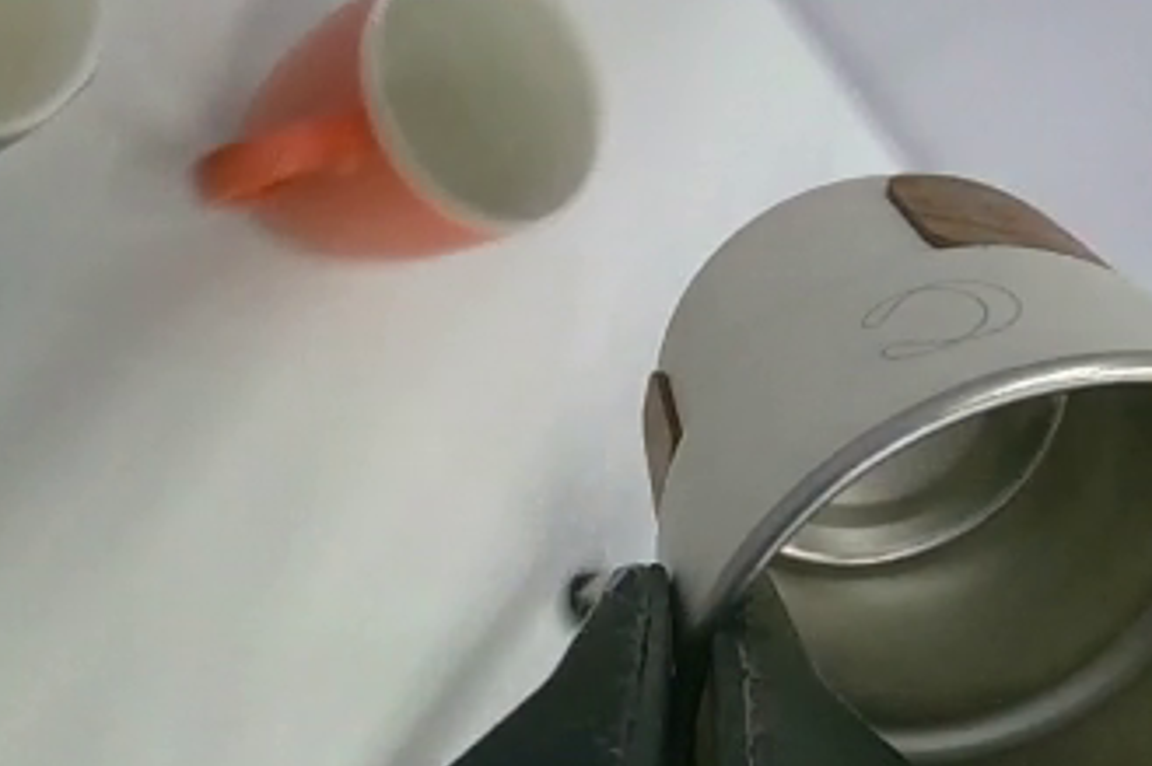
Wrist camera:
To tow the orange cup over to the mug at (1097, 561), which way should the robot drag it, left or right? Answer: Right.
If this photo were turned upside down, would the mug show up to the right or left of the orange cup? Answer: Left.
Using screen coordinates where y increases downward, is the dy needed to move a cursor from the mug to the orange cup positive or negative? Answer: Negative.
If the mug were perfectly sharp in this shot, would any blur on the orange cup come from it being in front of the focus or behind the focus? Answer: Behind the focus.
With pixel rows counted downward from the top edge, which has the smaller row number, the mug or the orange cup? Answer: The orange cup.
